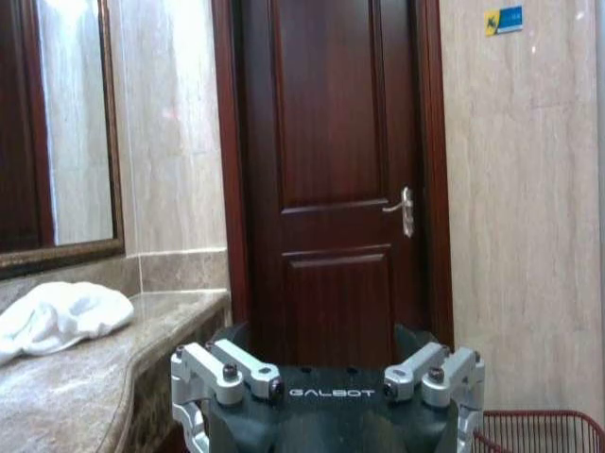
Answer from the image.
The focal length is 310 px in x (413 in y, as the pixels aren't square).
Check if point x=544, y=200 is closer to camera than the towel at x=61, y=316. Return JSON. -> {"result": false}
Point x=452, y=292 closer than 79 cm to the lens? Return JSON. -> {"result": false}
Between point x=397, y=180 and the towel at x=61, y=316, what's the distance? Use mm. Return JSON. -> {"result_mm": 1127}
